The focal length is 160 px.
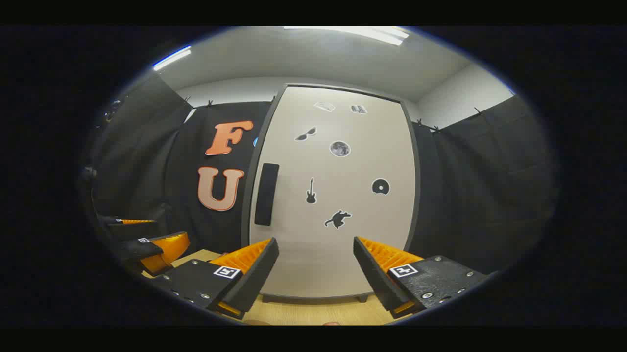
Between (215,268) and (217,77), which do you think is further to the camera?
(217,77)

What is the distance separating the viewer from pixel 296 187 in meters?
0.31

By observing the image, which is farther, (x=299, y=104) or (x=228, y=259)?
(x=299, y=104)

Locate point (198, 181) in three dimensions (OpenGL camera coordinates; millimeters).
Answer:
(-751, -9, -809)

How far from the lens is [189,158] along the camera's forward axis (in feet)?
2.69

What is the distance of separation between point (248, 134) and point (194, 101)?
151.3 cm

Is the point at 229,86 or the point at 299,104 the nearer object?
the point at 299,104

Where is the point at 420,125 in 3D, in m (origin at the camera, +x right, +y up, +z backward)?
(0.940, 0.548, -1.067)

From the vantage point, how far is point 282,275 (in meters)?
0.27

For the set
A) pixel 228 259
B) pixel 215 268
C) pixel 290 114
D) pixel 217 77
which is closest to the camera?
pixel 215 268

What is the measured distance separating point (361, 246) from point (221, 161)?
973 mm

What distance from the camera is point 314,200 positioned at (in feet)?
1.00

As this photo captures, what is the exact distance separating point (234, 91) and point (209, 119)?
2.911ft

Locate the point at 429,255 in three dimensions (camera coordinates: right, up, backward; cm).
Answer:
(88.1, -65.5, -80.8)

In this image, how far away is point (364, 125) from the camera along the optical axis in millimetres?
363

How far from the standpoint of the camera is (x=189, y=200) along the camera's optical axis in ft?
2.53

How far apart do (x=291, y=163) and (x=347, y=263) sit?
0.27m

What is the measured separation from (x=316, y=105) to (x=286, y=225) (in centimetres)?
35.1

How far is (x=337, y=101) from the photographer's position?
1.288 feet

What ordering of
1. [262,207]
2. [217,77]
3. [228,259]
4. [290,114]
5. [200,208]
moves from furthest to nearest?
[217,77]
[200,208]
[290,114]
[262,207]
[228,259]

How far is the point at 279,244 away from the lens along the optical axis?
28.4 centimetres

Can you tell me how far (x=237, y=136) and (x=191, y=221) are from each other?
28.11 inches

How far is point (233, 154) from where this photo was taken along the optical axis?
85.7cm
